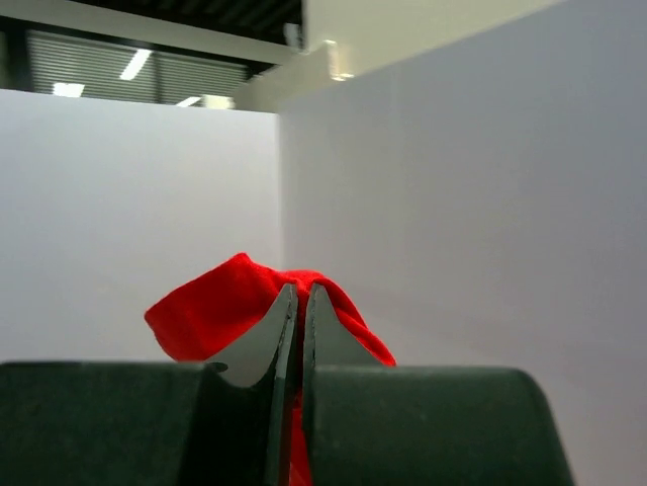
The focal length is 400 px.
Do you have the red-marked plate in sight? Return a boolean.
false
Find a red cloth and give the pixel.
(207,309)
